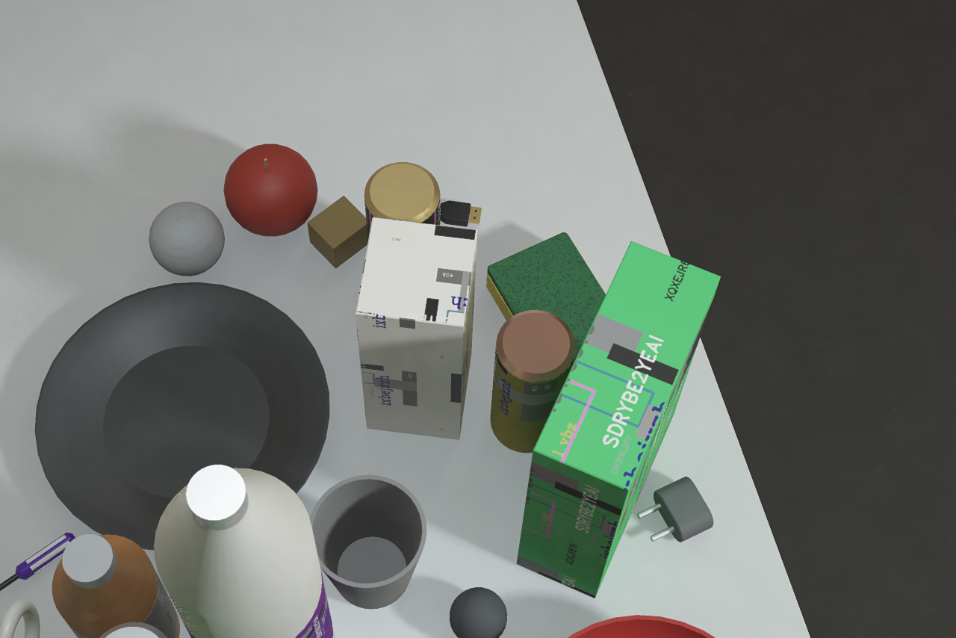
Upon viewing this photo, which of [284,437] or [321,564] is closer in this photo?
[321,564]

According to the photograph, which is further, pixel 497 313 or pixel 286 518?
pixel 497 313

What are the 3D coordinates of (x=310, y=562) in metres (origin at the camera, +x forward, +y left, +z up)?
(0.876, 0.094, -0.136)

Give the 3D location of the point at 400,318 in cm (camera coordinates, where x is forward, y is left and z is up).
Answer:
(99.0, 4.9, 0.0)

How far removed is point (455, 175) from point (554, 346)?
0.26m

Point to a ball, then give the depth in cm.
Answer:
(187,238), 116.6 cm

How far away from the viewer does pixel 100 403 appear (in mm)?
1156

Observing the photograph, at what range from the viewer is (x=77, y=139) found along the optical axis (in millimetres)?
1266

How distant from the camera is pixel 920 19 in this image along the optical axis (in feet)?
7.18

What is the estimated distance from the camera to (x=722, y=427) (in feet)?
3.82

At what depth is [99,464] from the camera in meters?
1.13

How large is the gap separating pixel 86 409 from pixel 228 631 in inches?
12.94

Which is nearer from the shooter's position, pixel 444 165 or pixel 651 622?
pixel 651 622

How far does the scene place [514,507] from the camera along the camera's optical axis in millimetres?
1133

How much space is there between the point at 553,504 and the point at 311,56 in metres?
0.50

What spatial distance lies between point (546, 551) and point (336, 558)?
0.15m

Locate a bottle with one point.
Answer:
(110, 587)

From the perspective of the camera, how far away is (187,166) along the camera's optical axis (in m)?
1.26

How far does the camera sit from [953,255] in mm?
2019
